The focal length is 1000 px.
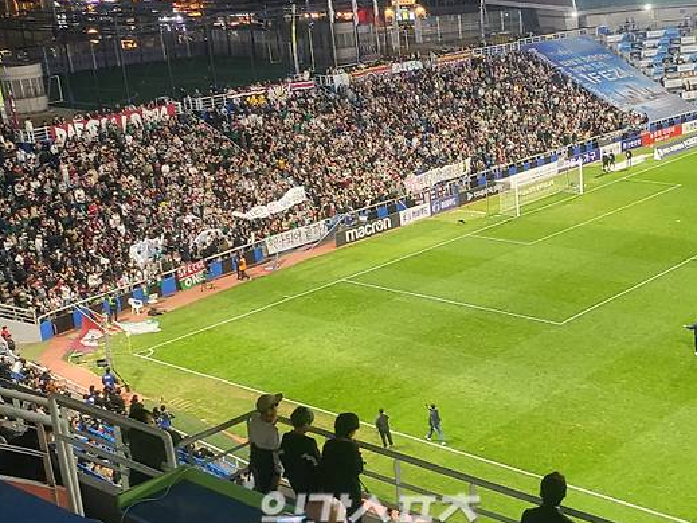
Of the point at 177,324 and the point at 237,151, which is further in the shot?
the point at 237,151

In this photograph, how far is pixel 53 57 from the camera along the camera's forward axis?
74.0 m

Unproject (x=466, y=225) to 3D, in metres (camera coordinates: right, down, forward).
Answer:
(5.90, -1.81, 49.88)

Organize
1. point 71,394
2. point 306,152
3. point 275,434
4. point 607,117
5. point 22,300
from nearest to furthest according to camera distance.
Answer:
point 275,434
point 71,394
point 22,300
point 306,152
point 607,117

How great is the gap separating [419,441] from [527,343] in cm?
798

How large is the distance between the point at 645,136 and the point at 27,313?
148 ft

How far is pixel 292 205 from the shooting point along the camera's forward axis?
48423mm

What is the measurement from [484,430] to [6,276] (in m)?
20.0

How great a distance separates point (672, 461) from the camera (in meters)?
24.8

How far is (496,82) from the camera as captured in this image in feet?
229

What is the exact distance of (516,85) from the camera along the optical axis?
69.9 metres

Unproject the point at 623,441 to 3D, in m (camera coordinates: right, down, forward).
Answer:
(7.20, 4.71, 26.08)

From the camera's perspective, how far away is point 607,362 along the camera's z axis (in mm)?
31346

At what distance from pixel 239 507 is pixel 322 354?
27113 mm

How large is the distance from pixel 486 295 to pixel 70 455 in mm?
31481

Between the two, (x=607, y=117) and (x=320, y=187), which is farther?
(x=607, y=117)

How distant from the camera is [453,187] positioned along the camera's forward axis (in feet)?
178

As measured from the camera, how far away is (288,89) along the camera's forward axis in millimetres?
58764

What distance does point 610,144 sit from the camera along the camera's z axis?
211 ft

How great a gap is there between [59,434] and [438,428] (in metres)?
19.2

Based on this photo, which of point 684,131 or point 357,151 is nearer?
point 357,151

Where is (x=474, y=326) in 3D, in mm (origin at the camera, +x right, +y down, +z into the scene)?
(4490, 2293, 35557)

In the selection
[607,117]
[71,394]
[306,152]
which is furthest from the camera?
[607,117]
